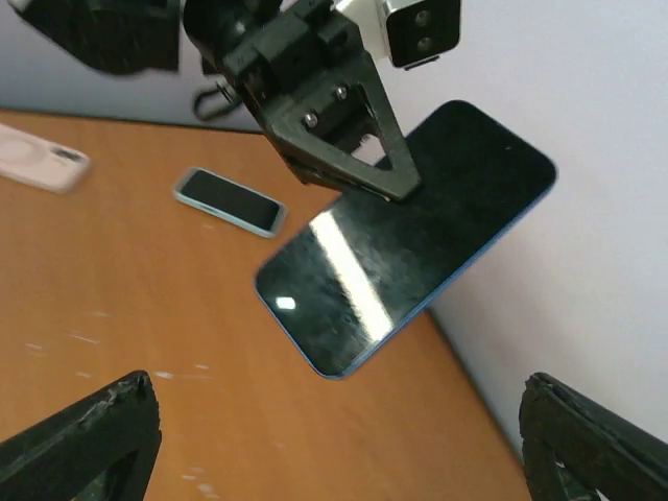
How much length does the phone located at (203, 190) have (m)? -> 0.155 metres.
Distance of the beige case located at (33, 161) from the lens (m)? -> 0.504 metres.
